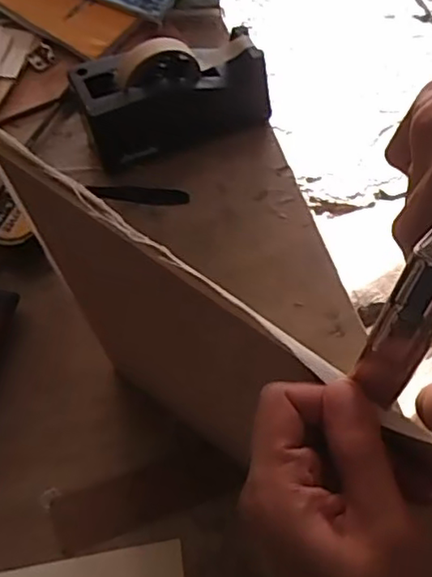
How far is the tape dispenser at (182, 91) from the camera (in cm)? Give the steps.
Opposite edges: (83, 121), (266, 64)
Physical size ≈ 20.2 cm
Size in the image = √((266 − 83)² + (121 − 64)²) = 192 px
Focal length ≈ 630 px
Distance = focal length × physical size ÷ size in the image = 630 × 20.2 ÷ 192 = 66.3 cm
